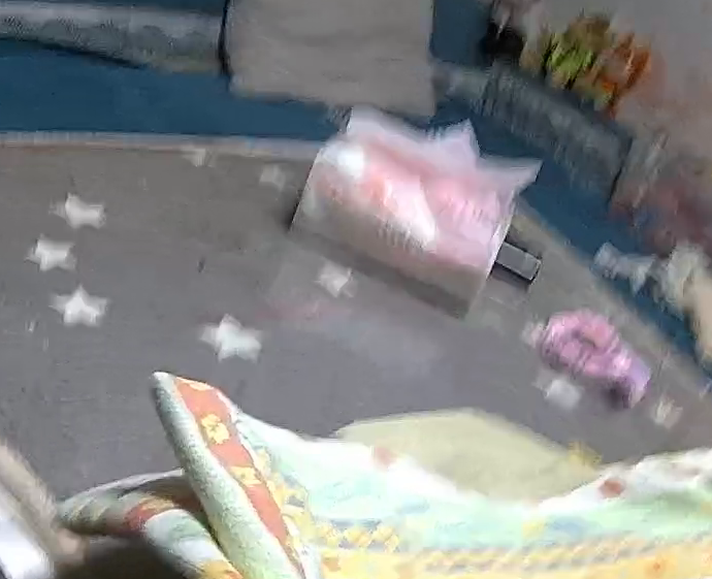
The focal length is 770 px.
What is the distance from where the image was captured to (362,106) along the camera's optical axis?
1.915 meters

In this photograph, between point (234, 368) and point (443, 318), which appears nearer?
point (234, 368)

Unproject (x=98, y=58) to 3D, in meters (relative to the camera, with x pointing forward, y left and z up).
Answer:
(1.615, 0.562, 0.539)

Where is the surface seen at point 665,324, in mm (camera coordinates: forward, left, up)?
(1446, -615, -51)

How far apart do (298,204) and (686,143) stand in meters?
1.812

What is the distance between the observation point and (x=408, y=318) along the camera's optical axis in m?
0.427

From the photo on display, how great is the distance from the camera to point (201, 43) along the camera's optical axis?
1.799 meters

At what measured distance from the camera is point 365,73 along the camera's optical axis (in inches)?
75.37

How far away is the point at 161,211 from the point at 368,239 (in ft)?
0.396

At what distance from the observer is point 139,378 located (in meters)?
0.304

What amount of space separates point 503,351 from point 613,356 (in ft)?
0.271

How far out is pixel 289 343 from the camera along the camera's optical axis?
36.3 centimetres

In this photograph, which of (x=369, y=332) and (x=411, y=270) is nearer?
(x=369, y=332)

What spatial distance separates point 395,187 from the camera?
0.448 m

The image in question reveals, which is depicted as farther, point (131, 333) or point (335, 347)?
point (335, 347)

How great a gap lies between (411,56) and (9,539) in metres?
1.940

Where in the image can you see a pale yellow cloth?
(454, 447)

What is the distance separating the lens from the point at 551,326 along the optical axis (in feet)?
1.555
